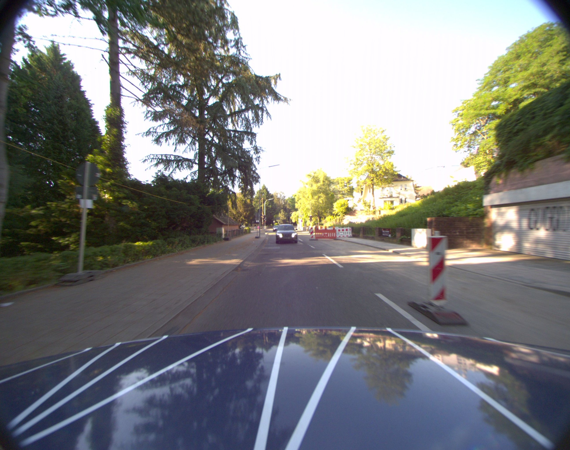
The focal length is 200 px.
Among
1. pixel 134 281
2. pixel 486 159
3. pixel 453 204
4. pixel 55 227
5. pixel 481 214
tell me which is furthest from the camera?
pixel 486 159

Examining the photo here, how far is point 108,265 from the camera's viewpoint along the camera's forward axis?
20.6 feet

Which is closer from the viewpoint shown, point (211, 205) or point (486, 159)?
point (211, 205)

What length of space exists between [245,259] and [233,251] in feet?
9.13

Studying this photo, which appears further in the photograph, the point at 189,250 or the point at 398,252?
the point at 189,250

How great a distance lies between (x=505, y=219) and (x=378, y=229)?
796 centimetres

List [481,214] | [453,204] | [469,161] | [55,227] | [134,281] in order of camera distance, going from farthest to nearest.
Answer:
1. [469,161]
2. [453,204]
3. [481,214]
4. [55,227]
5. [134,281]

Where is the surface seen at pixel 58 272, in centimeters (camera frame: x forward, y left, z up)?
(494, 563, -112)

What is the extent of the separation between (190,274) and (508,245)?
1296 cm

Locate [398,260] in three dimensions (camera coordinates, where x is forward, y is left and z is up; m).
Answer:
(8.66, -4.86, -1.44)

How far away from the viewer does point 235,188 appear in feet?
69.6

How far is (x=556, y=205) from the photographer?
22.9ft

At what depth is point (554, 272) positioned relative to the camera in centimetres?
574

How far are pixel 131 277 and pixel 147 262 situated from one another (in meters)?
2.31

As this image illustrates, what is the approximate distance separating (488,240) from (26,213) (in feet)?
63.1

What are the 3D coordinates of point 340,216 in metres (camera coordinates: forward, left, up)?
(41.97, -11.37, 2.18)

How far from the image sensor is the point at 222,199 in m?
15.0

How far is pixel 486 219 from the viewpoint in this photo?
9812mm

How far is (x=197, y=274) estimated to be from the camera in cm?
656

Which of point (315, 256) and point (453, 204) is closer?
point (315, 256)

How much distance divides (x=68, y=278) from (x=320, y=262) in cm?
786

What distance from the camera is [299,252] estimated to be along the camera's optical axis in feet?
38.6

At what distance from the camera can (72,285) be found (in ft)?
15.2
